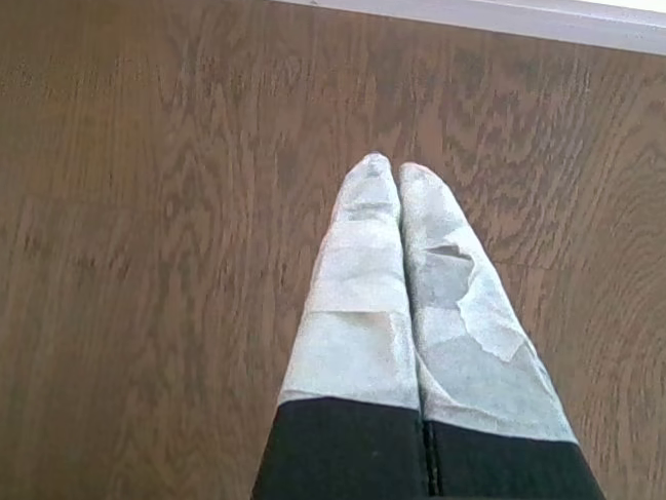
Operator: From the camera, how far is the point at (589, 172) (inches)? Tell me briefly.
Robot: Measured from the camera, the point at (589, 172) is 25.2 inches away.
Operator: Is it more than 40 inches from the camera to the point at (616, 309)?
Robot: Nope.
Operator: Depth reading at the point at (449, 92) (inches)? Tell me briefly.
Robot: The z-distance from the camera to the point at (449, 92) is 25.2 inches.
Operator: In this picture, how far from the camera is the point at (105, 458) (inches)? Tell me briefly.
Robot: The camera is separated from the point at (105, 458) by 24.3 inches.
Operator: what is distance of the point at (569, 292) to the camera
(Unit: inches) Tell me briefly.
Robot: Measured from the camera, the point at (569, 292) is 25.2 inches away.
